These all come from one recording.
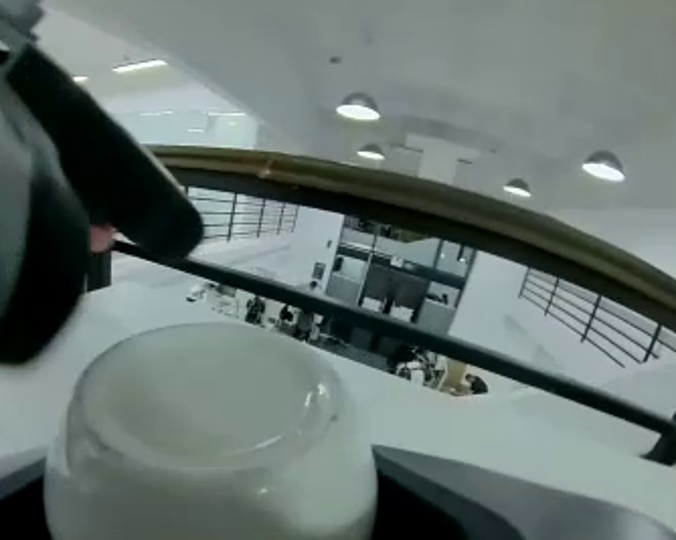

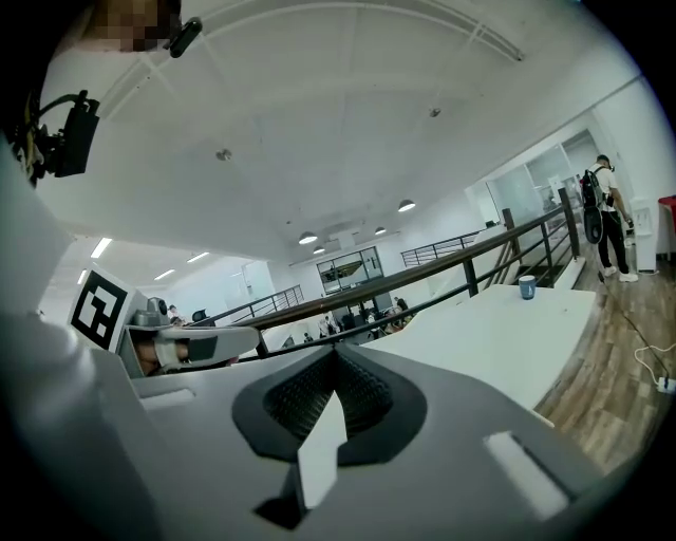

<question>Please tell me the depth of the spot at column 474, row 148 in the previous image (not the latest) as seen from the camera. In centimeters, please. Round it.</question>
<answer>641 cm</answer>
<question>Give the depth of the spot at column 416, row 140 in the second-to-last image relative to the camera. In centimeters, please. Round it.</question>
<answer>623 cm</answer>
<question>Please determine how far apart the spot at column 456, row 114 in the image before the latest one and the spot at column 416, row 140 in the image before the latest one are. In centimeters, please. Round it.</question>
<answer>110 cm</answer>
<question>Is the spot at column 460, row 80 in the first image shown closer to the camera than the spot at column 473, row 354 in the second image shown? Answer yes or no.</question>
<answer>No</answer>
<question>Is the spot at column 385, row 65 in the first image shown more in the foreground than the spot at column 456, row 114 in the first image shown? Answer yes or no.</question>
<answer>Yes</answer>
